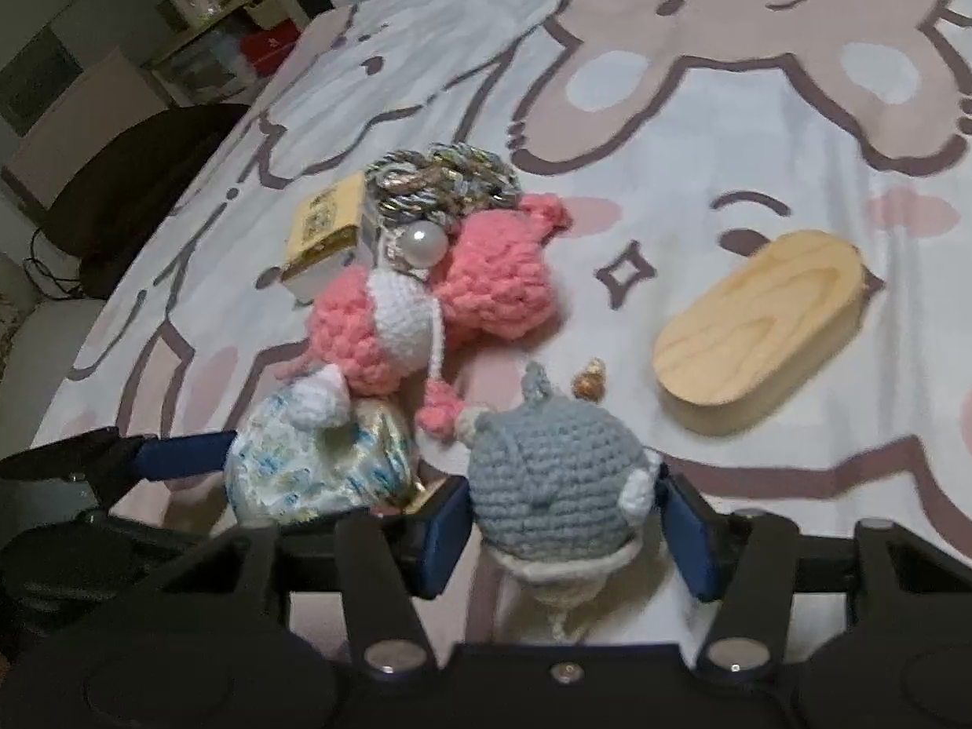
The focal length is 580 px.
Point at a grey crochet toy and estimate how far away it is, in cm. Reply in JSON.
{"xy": [560, 480], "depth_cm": 12.0}
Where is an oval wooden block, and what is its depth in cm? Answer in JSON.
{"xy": [770, 325], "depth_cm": 19.6}
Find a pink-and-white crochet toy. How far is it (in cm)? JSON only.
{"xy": [378, 325], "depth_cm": 21.4}
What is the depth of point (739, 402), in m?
0.188
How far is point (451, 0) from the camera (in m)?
0.497
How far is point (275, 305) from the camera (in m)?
0.322
